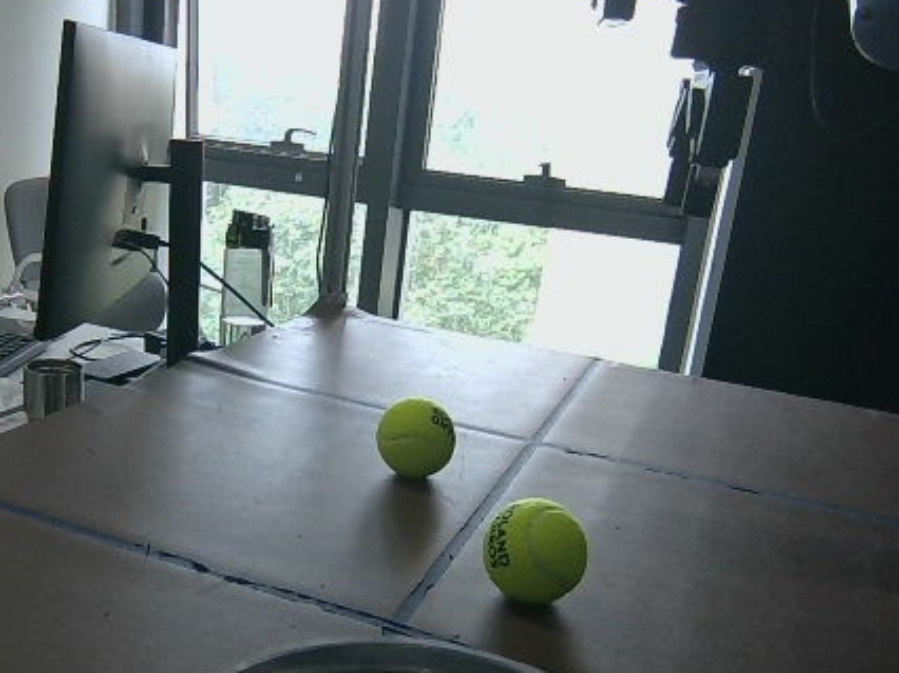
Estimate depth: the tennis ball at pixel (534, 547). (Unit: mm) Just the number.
615
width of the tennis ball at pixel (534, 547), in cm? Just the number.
6.3
